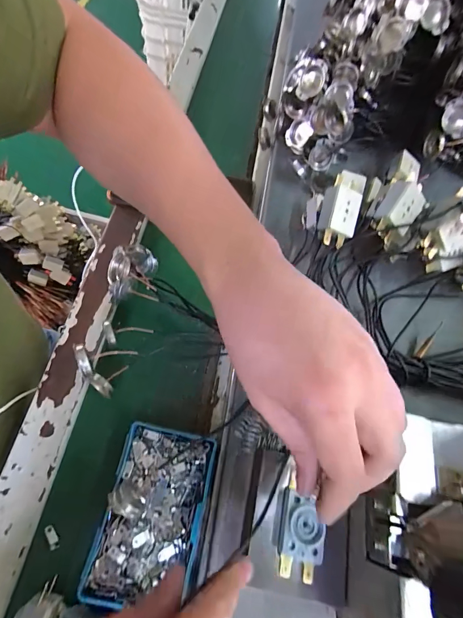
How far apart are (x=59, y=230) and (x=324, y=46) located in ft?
2.112

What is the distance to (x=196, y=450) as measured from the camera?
0.270 meters

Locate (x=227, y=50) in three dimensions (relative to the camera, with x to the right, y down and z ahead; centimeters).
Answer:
(-1.1, -76.6, 97.6)

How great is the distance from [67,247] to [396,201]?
750mm

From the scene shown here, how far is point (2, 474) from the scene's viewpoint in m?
0.258

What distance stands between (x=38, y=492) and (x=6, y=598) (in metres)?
0.064

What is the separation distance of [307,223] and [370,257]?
2.91 inches

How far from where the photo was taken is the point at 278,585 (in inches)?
8.16

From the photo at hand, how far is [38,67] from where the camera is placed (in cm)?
19.0

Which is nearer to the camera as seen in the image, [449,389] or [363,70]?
[449,389]

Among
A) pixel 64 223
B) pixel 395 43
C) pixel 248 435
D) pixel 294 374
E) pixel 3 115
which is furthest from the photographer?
pixel 64 223

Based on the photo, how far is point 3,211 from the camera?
0.684 metres

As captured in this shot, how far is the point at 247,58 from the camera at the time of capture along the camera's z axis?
38.09 inches

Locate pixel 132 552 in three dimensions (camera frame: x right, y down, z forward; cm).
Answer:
(-7.1, 17.5, 23.6)

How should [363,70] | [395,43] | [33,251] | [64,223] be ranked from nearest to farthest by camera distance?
[395,43] → [363,70] → [33,251] → [64,223]

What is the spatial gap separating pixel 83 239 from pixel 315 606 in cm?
80.2

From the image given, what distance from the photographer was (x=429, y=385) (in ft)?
0.929

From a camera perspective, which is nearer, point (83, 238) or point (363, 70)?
point (363, 70)

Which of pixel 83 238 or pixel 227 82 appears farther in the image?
pixel 227 82

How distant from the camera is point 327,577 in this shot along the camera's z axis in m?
0.211

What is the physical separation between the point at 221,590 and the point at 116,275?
0.226m

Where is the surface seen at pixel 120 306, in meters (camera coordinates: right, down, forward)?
(-0.105, -0.002, 0.312)

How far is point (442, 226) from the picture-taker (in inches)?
10.76
